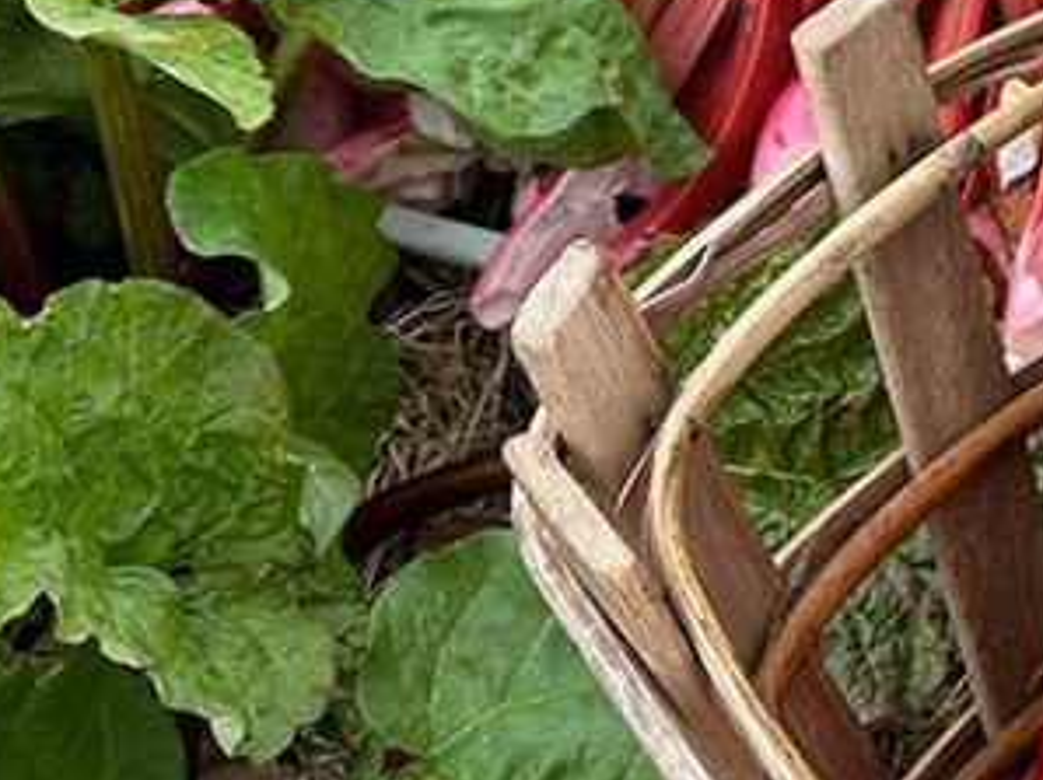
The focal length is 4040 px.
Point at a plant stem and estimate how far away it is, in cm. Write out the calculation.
Position in the image: (131, 162)
Endpoints: (99, 43), (162, 274)
Size in pixels = sqrt((162 - 99)**2 + (274 - 43)**2) = 239 px
True size ~ 6.9 cm
Distance = focal length * true size / size in pixels = 4040 * 6.9 / 239 = 116.6 cm
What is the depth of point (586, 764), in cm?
109.9
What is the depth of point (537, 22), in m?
1.13
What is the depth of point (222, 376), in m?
1.07
